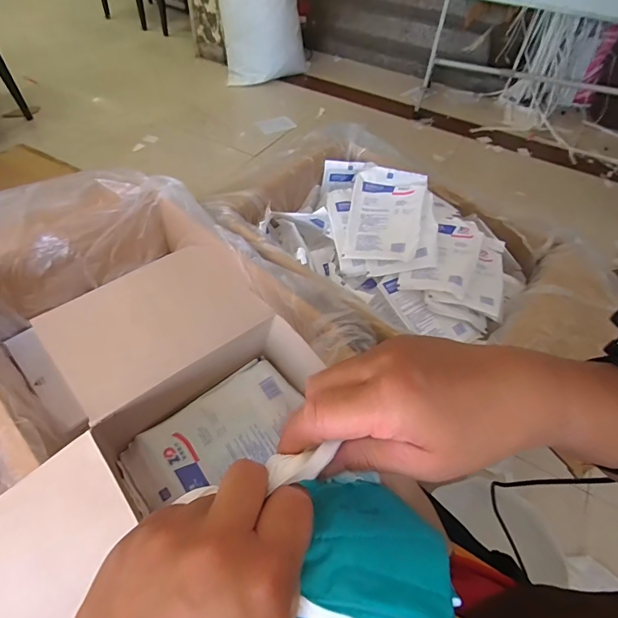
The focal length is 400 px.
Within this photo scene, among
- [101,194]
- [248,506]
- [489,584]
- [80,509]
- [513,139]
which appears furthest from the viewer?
[513,139]

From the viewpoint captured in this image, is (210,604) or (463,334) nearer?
(210,604)

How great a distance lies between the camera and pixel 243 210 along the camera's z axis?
0.835m

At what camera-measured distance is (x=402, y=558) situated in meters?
0.185

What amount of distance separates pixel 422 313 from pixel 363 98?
233.1 centimetres

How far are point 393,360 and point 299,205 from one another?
857mm

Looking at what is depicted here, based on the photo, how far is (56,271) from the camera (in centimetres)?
77.1

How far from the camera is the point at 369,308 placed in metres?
0.685

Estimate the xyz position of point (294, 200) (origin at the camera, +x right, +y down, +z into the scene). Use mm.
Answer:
(-36, -262, 974)

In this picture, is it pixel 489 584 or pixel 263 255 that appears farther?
pixel 263 255

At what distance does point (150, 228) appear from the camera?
89.5cm

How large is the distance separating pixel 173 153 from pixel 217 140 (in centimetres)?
23.2

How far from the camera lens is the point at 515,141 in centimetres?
241.8

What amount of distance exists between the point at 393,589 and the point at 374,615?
1.4 cm

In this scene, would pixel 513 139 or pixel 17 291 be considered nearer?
pixel 17 291

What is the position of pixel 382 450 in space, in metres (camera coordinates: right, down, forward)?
(0.037, 0.072, 0.205)

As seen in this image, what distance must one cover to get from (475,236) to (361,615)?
68.8cm

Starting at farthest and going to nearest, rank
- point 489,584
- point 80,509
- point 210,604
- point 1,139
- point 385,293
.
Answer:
point 1,139 → point 385,293 → point 489,584 → point 80,509 → point 210,604

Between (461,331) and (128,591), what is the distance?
65.0 cm

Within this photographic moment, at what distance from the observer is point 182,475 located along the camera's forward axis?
1.391 ft

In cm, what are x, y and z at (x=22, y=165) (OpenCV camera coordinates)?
(-118.7, -59.4, 167.5)

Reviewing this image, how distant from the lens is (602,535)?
3.026 feet

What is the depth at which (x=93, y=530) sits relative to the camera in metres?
0.303
